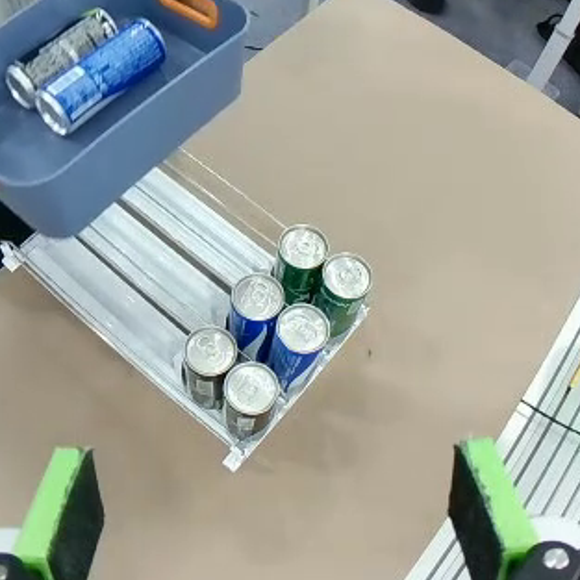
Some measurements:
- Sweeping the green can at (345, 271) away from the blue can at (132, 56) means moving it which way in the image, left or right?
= right
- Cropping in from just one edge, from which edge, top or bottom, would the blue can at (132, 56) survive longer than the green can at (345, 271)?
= bottom
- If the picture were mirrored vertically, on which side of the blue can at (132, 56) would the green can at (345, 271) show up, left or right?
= right
